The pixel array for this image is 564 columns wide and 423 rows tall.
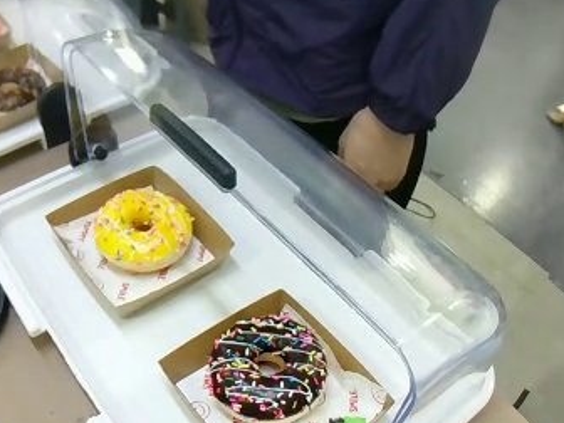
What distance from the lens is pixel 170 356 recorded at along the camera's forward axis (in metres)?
0.46

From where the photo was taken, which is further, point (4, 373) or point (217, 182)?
point (4, 373)

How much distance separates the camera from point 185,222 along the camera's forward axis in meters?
0.56

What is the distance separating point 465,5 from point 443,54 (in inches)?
2.09

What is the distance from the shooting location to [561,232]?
5.845ft

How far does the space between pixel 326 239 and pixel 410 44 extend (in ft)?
0.87

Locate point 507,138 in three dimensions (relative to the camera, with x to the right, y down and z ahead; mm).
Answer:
(824, -268, 2103)

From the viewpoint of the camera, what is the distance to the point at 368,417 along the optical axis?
45.3cm

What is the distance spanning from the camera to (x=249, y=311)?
1.631 ft

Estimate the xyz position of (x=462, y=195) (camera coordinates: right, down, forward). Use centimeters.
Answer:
(56.6, -5.3, 184.8)

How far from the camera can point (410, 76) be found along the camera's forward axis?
1.900 ft

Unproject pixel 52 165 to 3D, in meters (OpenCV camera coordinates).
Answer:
(-0.260, -0.055, 0.659)

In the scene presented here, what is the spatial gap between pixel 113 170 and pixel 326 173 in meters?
0.29

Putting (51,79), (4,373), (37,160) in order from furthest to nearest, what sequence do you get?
(51,79), (37,160), (4,373)

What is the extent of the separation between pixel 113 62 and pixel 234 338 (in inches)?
10.85

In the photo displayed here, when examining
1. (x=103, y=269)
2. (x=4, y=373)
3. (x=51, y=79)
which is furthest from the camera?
(x=51, y=79)

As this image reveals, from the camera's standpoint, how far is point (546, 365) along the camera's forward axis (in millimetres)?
1419

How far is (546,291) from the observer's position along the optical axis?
1.59 m

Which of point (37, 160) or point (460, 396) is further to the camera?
point (37, 160)

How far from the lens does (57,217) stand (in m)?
0.57

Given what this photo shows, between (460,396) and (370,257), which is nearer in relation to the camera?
(370,257)

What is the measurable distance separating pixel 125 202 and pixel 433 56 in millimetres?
329

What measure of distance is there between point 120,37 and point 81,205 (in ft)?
0.56
